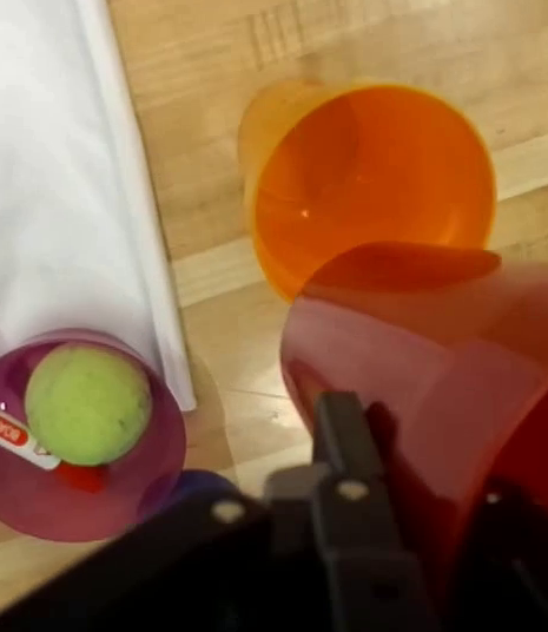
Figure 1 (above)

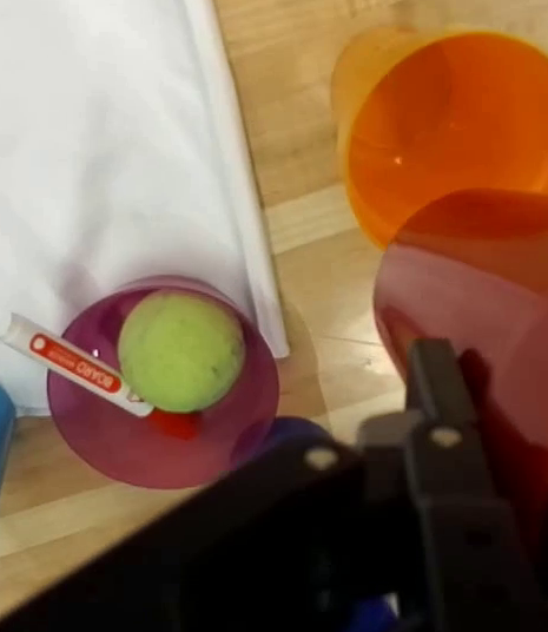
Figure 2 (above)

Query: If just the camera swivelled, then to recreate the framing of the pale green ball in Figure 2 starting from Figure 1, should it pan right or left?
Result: left
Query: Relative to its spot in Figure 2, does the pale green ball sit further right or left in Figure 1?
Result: left
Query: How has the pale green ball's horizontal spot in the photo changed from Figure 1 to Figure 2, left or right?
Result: right
